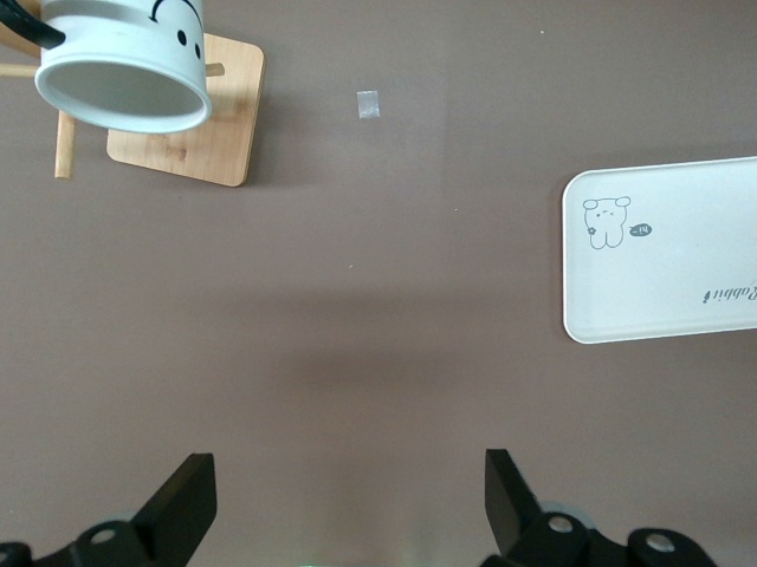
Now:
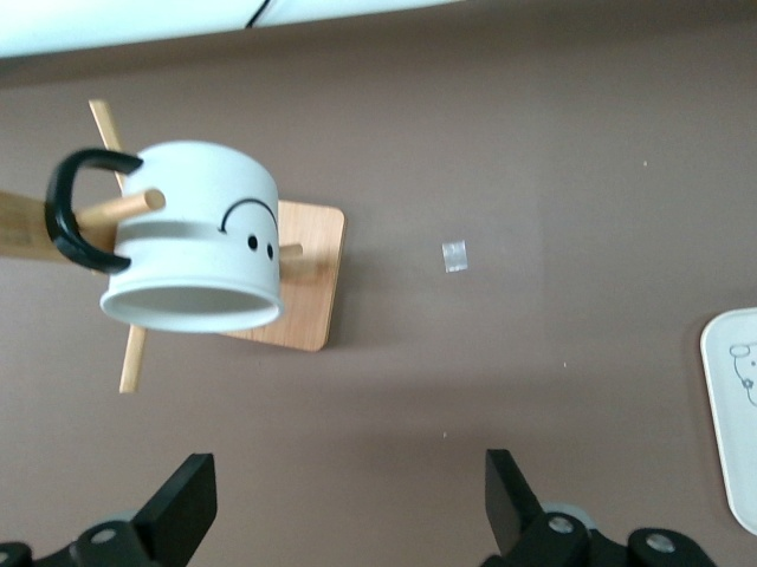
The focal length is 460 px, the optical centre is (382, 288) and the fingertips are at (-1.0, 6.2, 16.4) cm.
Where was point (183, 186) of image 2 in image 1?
out of view
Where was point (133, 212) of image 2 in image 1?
out of view
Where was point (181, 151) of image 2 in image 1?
out of view
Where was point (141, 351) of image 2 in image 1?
[72, 144]
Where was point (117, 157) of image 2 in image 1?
out of view
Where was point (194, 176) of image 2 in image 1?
out of view
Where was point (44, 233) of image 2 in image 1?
out of view
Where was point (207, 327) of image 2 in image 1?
[134, 127]
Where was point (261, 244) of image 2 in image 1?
[189, 41]
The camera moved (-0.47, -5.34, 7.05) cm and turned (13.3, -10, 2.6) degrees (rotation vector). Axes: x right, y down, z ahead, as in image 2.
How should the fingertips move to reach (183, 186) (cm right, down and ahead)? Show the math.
Match in image 1: out of view, so can't triangulate
Estimated depth ≈ 23.5 cm
Right of the camera = (x - centre x) * depth / focal length = (183 - 382) * 23.5 / 460 = -10.2 cm
Down from the camera = (y - centre y) * depth / focal length = (186 - 288) * 23.5 / 460 = -5.2 cm
Offset = (right, down, depth) - fingertips = (-10.2, -5.2, 23.5) - (-1.0, 6.2, 16.4) = (-9.2, -11.4, 7.1) cm
Between the fingers? no
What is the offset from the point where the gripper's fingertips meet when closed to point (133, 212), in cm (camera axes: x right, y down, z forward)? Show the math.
Match in image 1: out of view, so can't triangulate
Estimated depth ≈ 18.9 cm
Right of the camera = (x - centre x) * depth / focal length = (133 - 382) * 18.9 / 460 = -10.2 cm
Down from the camera = (y - centre y) * depth / focal length = (212 - 288) * 18.9 / 460 = -3.1 cm
Offset = (right, down, depth) - fingertips = (-10.2, -3.1, 18.9) - (-1.0, 6.2, 16.4) = (-9.2, -9.3, 2.5) cm
Between the fingers? no
